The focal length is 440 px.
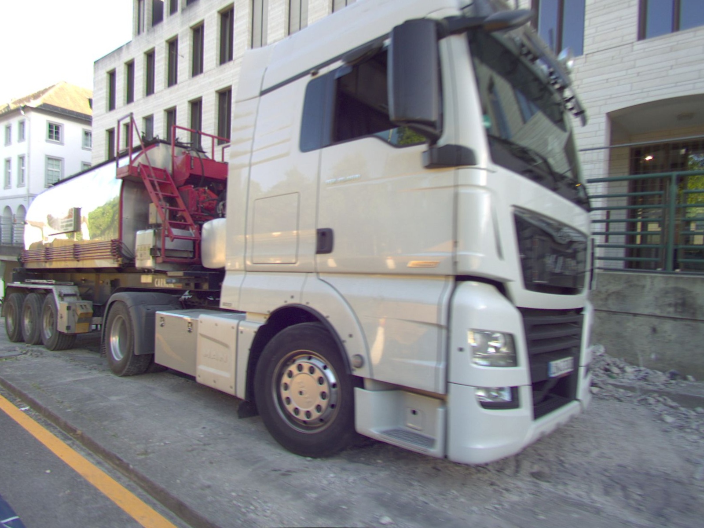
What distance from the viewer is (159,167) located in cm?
622

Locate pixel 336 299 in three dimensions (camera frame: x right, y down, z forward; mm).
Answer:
(-110, 242, 3045)

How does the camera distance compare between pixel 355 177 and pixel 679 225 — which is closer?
pixel 355 177

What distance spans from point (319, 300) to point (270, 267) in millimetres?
662

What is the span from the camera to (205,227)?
222 inches

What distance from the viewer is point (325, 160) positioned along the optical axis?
3.22m

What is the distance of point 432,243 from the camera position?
2.63 metres

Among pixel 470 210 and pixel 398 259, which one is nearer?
pixel 470 210

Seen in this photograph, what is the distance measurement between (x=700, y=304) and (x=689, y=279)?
0.28 metres

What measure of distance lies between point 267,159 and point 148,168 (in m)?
3.24

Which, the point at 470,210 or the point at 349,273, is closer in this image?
the point at 470,210

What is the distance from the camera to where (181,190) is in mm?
6042

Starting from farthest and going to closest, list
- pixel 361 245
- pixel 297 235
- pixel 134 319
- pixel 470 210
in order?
pixel 134 319 > pixel 297 235 > pixel 361 245 > pixel 470 210

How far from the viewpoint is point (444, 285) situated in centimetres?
261

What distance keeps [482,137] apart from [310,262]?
1454mm

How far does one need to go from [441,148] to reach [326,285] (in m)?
1.21

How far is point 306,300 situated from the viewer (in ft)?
10.6

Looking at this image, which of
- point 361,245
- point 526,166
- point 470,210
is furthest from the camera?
point 361,245

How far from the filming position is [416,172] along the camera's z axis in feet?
8.94

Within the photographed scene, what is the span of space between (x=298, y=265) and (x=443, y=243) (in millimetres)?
1225

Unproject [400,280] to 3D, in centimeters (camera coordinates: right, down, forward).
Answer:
(30, 10, 279)

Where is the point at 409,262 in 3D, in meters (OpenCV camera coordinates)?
(0.35, -0.01, 2.71)

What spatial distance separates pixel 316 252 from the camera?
10.6ft
